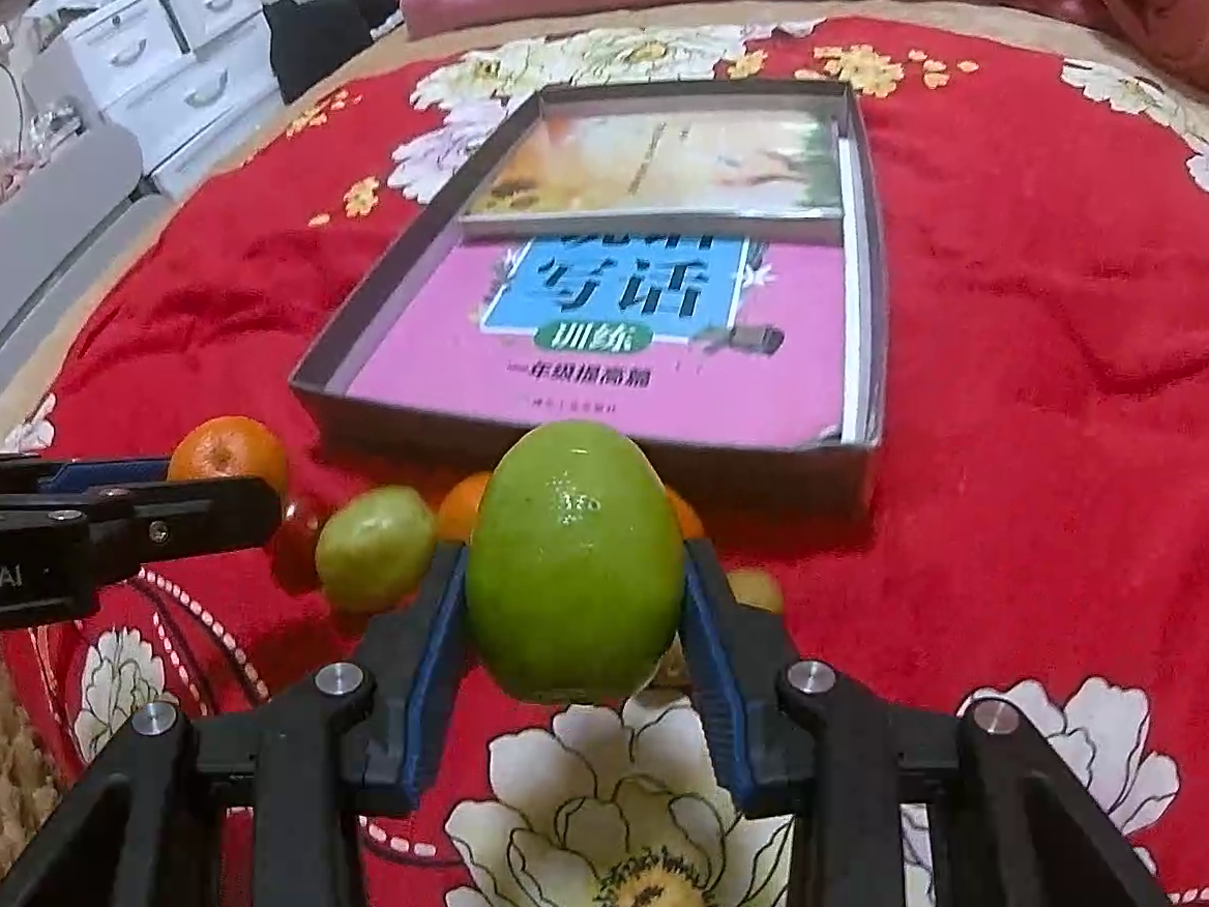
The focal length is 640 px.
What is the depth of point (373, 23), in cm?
163.8
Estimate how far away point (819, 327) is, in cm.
24.7
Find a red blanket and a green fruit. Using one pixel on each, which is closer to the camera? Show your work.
Red blanket: at (1048, 478), depth ≈ 17.0 cm
Green fruit: at (576, 553), depth ≈ 10.0 cm
Compare the depths: 10.0 < 17.0
Answer: green fruit
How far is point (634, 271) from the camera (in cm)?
29.6
